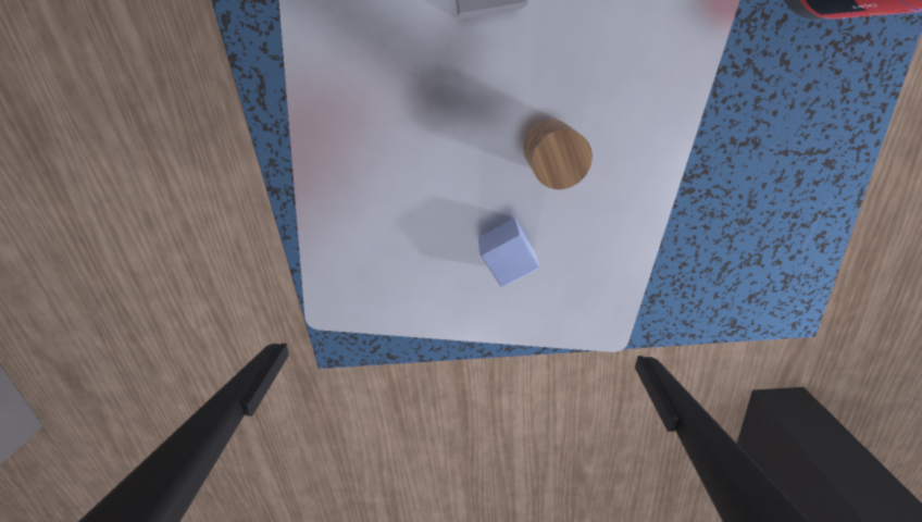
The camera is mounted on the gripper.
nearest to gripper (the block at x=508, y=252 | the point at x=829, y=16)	The block at x=508, y=252.
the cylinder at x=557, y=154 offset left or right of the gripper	Right 6.3 centimetres.
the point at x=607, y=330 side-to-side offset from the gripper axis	Right 13.9 centimetres.
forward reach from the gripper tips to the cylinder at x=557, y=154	20.1 centimetres.
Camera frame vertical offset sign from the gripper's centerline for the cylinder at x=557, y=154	Up.
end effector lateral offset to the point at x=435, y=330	Left 3.1 centimetres.
